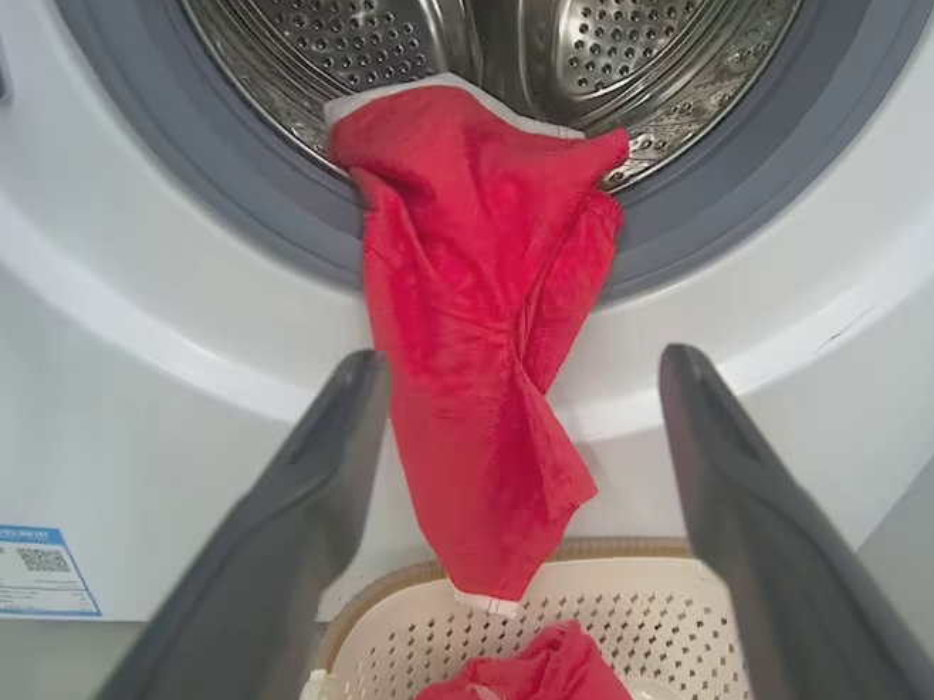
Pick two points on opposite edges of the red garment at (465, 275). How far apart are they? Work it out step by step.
Actual span: about 23.8 cm
Edges: (439, 557), (482, 103)
Span in the image = sqrt((482 - 439)^2 + (557 - 103)^2) = 456 px
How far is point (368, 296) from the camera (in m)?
0.302
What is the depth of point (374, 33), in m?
0.584
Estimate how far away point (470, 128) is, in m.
0.353
